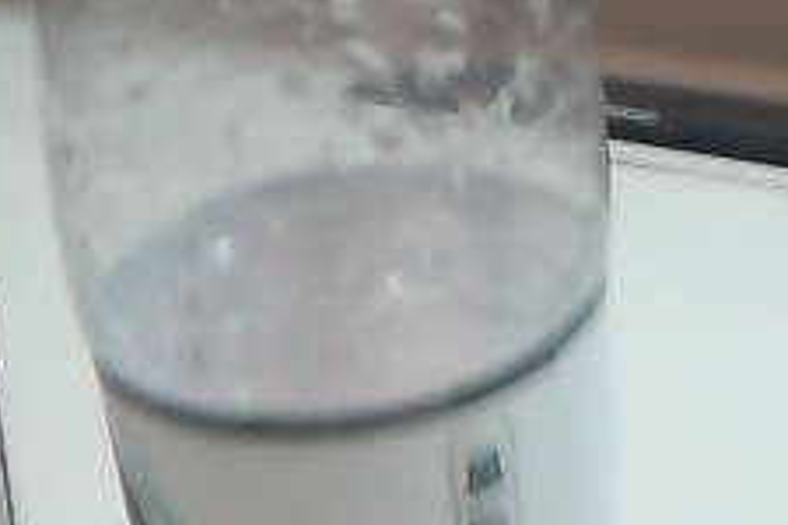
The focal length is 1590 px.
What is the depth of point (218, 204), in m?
0.154
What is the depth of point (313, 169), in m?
0.153
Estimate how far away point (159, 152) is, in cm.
15.4
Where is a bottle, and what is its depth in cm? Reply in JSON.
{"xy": [323, 89], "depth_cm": 15.1}
